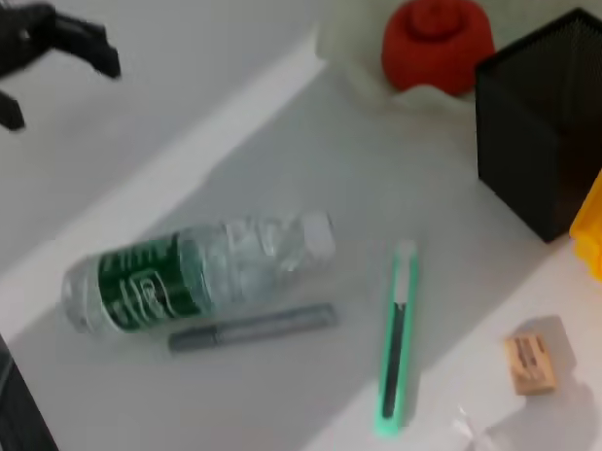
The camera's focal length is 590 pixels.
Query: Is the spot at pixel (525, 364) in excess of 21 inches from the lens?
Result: No
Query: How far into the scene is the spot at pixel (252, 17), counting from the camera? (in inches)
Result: 23.2
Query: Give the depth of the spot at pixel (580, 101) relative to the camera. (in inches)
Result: 14.7
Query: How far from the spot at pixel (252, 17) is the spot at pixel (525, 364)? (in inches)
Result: 16.7
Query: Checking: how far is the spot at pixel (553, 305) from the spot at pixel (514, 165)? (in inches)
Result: 3.4
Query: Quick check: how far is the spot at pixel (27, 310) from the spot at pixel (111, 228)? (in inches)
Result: 3.4
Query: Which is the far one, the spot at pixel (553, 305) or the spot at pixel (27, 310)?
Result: spot at pixel (27, 310)
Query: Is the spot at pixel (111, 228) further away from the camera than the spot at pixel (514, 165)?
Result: Yes
